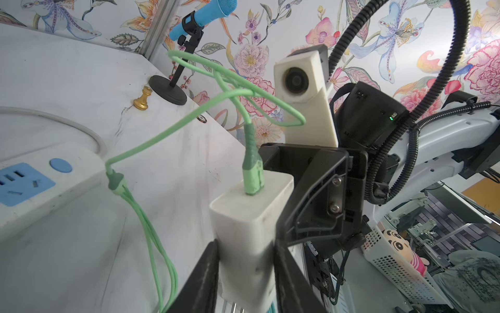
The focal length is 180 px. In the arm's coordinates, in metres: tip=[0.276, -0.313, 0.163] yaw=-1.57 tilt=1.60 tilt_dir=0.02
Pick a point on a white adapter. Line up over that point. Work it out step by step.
White adapter: pixel (243, 217)
Going straight down, the gripper lands at: (247, 251)
Error right in the picture ~ -0.019 m
Error up in the picture ~ -0.006 m, after correcting for the viewing angle (in raw pixels, the point is above the landing spot)
Picture right, in the arm's axes = (cos(yaw), sin(yaw)) = (cos(-1.57), sin(-1.57)) = (0.001, -1.000)
Picture up, in the arm's axes = (-sin(yaw), cos(yaw)) = (1.000, 0.001)
Move = error right * picture right + error up * picture up = -0.019 * (0.001, -1.000) + (-0.006) * (1.000, 0.001) = (-0.006, 0.019) m
Goal = tip + move = (0.276, -0.313) + (-0.006, 0.019) = (0.270, -0.294) m
Distance to move = sqrt((-0.006)**2 + 0.019**2) = 0.01992 m
Already lined up (within 0.02 m)? 0.01992 < 0.02, so yes
